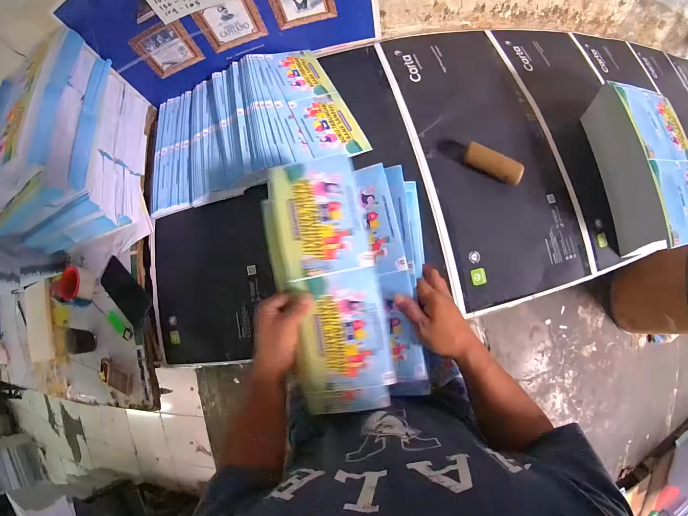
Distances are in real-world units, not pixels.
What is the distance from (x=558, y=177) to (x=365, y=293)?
1.455 ft

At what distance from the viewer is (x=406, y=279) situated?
433mm

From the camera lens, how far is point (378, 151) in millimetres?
542

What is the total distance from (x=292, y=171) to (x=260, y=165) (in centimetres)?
14.1

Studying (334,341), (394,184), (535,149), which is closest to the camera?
(334,341)

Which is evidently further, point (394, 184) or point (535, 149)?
point (535, 149)

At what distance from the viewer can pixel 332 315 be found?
39.5 cm

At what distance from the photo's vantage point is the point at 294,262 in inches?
15.54

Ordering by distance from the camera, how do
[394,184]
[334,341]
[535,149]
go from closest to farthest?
[334,341], [394,184], [535,149]

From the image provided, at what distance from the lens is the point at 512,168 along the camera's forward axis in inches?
18.34

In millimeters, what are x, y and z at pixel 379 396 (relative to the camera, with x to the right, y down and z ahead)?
(47, 179, 376)

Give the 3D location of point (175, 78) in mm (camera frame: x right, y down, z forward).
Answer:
(-392, -420, 570)

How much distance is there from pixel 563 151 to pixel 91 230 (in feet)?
3.309

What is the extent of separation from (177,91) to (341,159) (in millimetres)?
524

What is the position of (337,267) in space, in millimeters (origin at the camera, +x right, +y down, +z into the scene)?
(-8, 12, 393)

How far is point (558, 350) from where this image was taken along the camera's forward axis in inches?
43.75

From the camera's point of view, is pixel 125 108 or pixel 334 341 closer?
pixel 334 341

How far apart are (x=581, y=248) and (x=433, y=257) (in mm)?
303

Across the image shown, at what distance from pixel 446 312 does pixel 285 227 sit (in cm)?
23.4

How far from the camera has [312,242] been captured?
39.4cm

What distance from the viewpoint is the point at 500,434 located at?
1.129 ft

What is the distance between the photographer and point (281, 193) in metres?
0.398

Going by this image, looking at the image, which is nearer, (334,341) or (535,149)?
(334,341)
